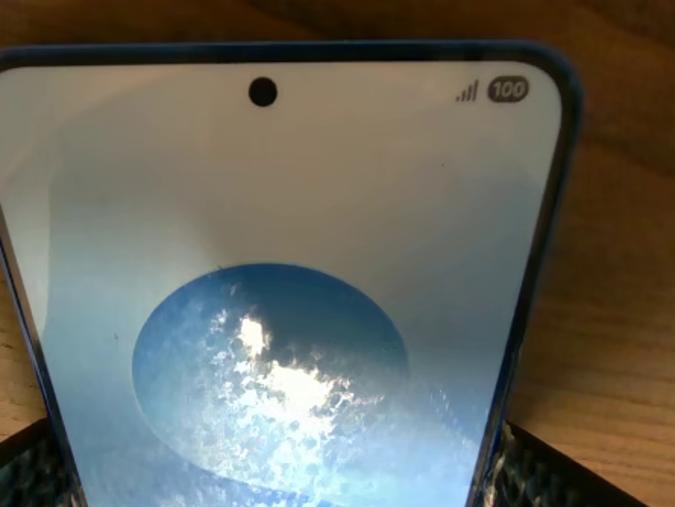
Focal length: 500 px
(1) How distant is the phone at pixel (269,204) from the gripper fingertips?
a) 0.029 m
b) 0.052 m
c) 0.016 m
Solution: b
